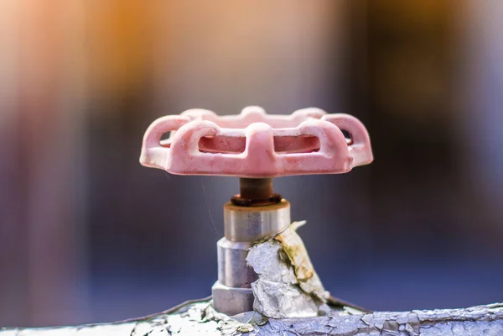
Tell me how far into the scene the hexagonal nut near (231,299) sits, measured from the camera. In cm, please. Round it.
Close to 19 centimetres.
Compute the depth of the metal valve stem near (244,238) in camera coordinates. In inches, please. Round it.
Around 8 inches.
